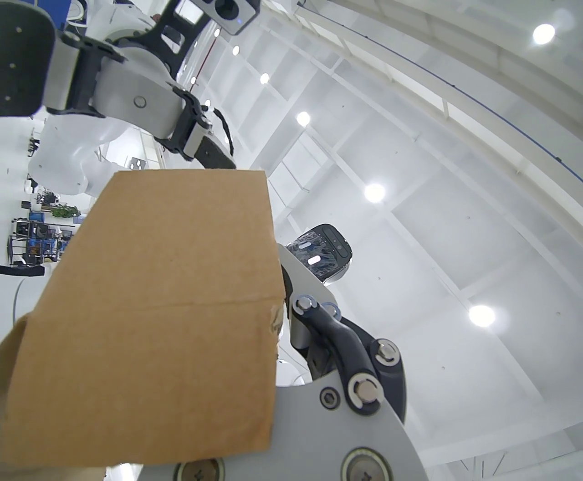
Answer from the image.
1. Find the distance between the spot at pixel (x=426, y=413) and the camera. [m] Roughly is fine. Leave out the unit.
4.1
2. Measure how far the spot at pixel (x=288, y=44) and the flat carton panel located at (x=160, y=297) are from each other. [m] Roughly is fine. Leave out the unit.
8.2
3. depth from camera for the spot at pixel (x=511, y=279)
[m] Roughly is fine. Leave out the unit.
3.5
